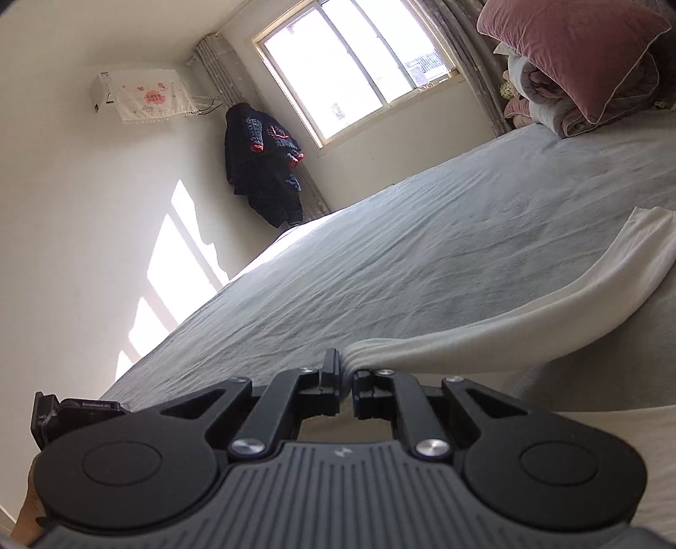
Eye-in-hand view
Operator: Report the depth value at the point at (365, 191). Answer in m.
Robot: 2.63 m from the camera.
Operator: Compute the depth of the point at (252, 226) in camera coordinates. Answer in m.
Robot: Approximately 2.51 m.
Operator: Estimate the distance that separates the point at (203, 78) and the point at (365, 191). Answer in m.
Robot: I get 1.97 m.
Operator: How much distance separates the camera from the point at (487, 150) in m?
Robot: I'd estimate 1.14 m.
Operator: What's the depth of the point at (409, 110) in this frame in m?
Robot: Estimated at 2.21 m.
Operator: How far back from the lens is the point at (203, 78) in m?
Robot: 2.38 m, roughly.
